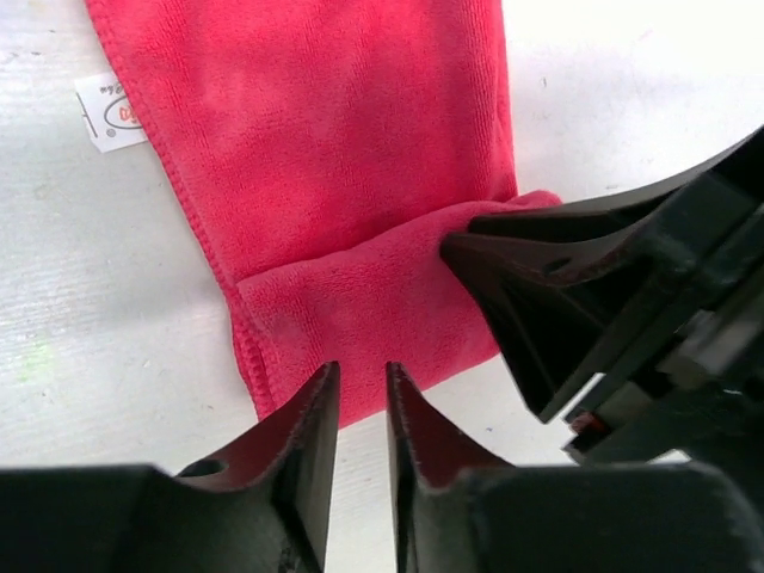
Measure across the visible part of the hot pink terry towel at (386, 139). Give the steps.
Real size ≈ 15.0 cm
Edges: (191, 223), (506, 89)
Size in the image = √((506 − 191)² + (223 − 89)²) = 342 px
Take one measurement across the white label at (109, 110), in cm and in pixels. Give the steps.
Real size ≈ 1.6 cm
Edges: (83, 119), (129, 104)
Size in the image = √((129 − 83)² + (119 − 104)²) = 48 px
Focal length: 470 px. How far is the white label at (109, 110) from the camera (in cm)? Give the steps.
Depth = focal length × real size / size in the image = 470 × 1.6 / 48 = 15.7 cm
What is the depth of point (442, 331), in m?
0.206
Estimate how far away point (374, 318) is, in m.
0.195
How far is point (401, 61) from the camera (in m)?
0.188
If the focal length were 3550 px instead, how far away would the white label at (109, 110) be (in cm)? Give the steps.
Depth = focal length × real size / size in the image = 3550 × 1.6 / 48 = 118.3 cm
